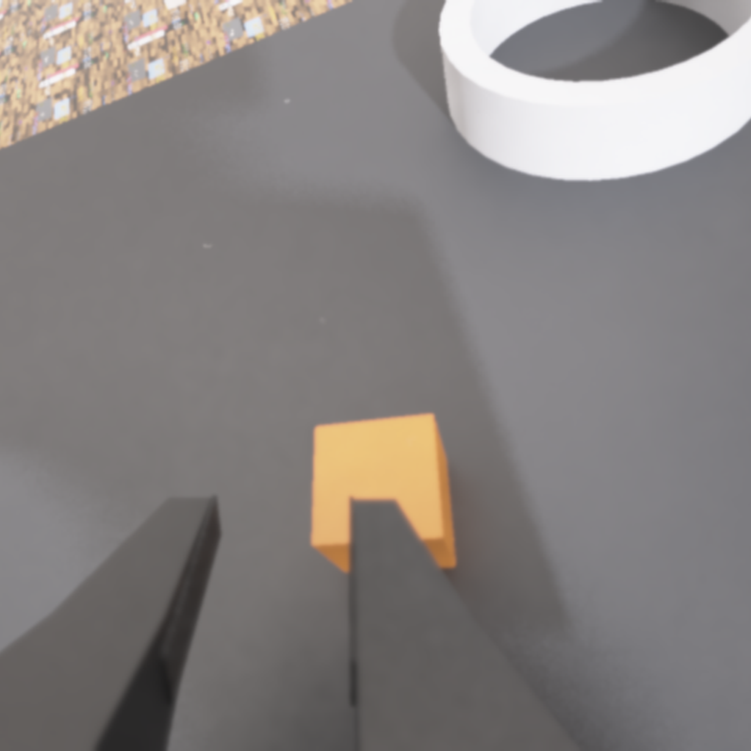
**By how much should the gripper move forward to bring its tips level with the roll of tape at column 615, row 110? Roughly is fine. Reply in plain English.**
The along-axis distance from the fingertips to the roll of tape works out to 0.08 meters.

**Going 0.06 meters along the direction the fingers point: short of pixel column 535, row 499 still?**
No

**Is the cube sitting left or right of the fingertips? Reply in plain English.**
From the hand's current position, the cube is to the right.

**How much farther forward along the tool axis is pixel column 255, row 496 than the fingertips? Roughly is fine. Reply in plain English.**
The fingertips would come level with pixel column 255, row 496 after a forward move of 0.04 meters.

